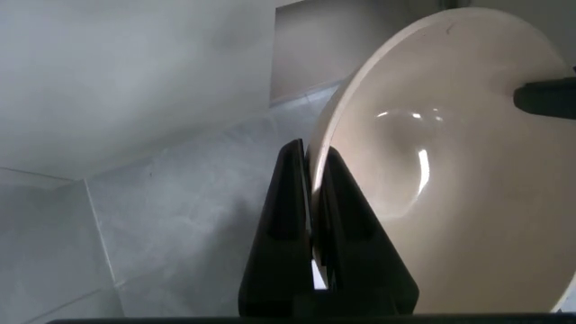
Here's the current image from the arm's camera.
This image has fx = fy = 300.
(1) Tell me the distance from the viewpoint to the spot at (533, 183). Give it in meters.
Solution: 0.148 meters
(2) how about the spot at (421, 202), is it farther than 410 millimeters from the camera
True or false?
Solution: false
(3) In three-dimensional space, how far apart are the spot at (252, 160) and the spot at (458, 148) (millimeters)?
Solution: 550 millimeters
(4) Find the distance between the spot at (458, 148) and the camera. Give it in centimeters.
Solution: 16.5 centimeters
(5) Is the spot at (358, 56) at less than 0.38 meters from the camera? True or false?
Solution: false
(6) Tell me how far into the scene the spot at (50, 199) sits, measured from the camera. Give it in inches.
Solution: 20.1 inches
